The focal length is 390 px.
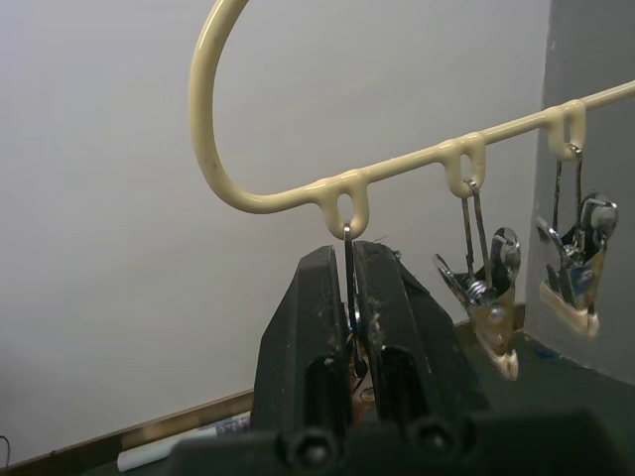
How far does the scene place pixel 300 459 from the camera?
49mm

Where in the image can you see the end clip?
[349, 288]

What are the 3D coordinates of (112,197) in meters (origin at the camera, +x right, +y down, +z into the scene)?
(-0.339, -0.066, 0.644)

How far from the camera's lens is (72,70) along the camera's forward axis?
570mm

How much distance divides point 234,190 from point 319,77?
594 mm

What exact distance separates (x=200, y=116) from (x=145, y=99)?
57.2cm

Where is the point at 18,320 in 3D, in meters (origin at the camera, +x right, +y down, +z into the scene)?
(-0.526, 0.146, 0.680)

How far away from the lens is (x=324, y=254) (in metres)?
0.098

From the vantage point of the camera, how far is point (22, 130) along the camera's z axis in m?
0.583

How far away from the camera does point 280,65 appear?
63.3cm

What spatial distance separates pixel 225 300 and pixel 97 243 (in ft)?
0.809

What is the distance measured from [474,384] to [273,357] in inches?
1.32

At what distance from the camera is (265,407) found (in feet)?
0.205

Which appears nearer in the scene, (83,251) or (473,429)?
(473,429)

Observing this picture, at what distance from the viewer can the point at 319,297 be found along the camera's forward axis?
7.8cm

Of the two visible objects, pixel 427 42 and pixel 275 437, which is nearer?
pixel 275 437

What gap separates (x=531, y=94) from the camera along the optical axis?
76.3 cm

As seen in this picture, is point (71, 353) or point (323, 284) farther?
point (71, 353)
